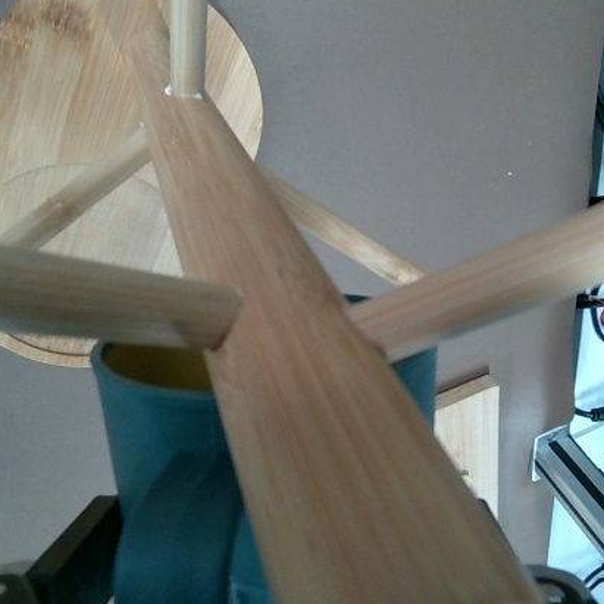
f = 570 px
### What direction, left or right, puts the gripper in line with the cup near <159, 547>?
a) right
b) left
b)

